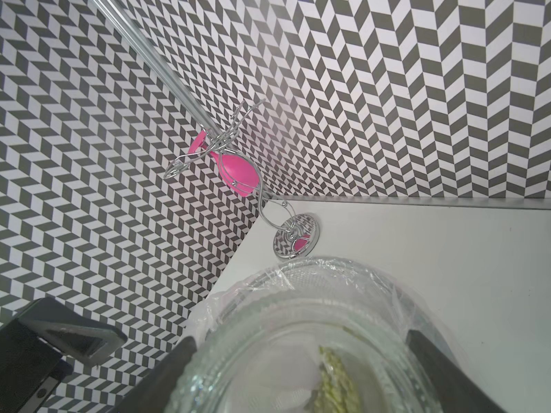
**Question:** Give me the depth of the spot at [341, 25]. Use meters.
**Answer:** 0.351 m

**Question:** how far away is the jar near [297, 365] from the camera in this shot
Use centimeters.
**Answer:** 7.0 cm

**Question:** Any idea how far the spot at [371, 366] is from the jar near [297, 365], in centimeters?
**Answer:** 2.3 cm

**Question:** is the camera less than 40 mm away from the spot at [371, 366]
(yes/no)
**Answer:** no

